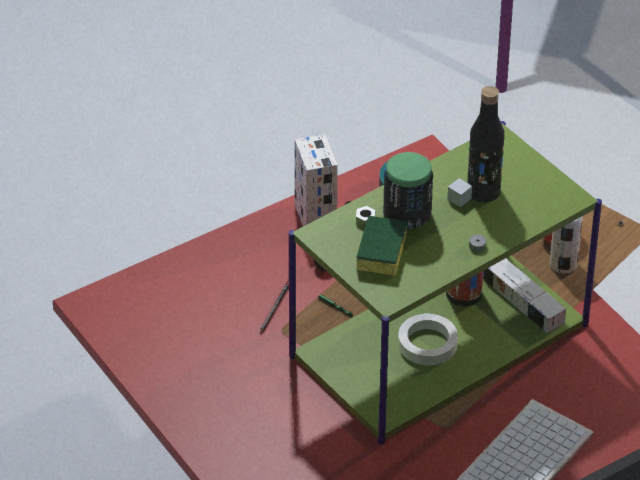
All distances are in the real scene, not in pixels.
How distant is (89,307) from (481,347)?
73.4 centimetres

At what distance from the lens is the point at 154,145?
5.992 m

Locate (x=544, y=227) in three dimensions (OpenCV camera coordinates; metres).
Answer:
(0.392, -0.022, 4.445)

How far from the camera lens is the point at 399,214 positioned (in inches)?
173.75

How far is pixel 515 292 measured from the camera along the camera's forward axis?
469.8 cm

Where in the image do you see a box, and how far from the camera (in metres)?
(315, 178), 4.784 metres

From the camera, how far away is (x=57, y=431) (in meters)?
5.337

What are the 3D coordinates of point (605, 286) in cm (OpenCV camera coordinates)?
(63.5, 10.3, 565.6)

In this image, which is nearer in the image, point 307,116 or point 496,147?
point 496,147

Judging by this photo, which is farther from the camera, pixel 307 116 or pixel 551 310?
pixel 307 116

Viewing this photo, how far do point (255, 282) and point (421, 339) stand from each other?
34.9cm

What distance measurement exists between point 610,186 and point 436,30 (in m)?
0.688

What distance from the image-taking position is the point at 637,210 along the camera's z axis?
583.6 cm

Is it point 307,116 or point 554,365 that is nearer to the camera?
point 554,365

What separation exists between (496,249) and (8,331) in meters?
1.520

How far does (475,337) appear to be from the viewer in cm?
466.3

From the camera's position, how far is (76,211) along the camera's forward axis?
5827 millimetres

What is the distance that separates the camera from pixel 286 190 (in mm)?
5881
